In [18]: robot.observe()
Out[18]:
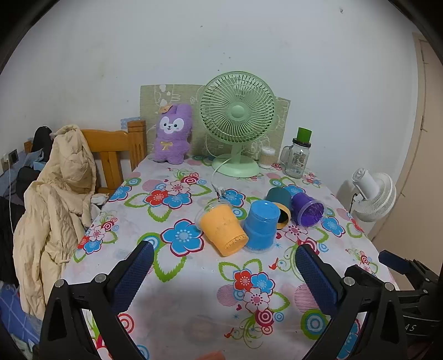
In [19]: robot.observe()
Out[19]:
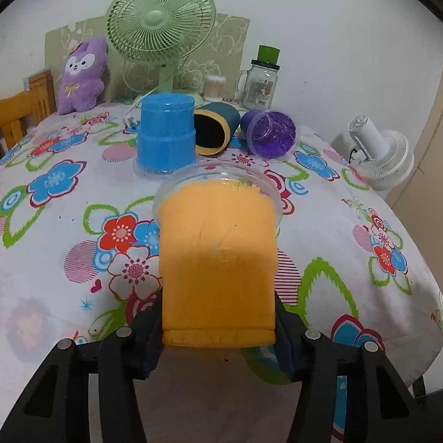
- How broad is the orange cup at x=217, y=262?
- 2.1 inches
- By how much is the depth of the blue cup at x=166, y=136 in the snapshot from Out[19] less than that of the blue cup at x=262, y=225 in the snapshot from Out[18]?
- 3.8 inches
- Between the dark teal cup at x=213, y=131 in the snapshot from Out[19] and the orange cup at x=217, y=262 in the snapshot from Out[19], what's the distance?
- 8.7 inches
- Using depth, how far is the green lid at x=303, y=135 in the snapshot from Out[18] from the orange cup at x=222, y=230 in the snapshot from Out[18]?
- 18.7 inches
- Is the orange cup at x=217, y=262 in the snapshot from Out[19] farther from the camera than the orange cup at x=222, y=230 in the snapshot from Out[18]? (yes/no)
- no
